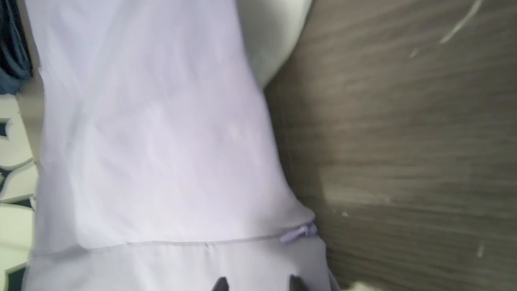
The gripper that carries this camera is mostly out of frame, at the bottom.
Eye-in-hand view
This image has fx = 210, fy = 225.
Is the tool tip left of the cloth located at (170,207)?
no
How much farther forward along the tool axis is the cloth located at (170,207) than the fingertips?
around 43 mm
